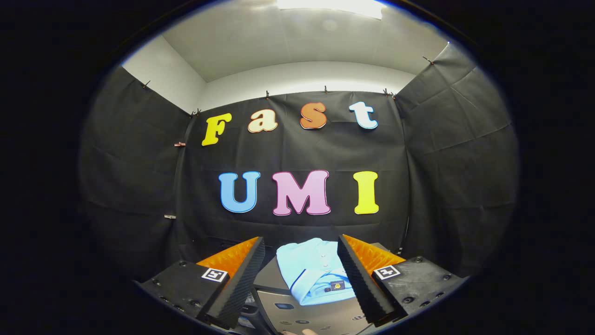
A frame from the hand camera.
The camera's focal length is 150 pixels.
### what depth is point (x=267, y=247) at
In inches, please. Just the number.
32.6

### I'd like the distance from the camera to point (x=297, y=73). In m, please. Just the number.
1.283

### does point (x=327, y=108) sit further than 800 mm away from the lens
Yep

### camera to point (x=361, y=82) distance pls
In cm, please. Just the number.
116.5

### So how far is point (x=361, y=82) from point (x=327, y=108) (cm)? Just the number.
65.0

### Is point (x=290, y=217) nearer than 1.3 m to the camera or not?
Yep

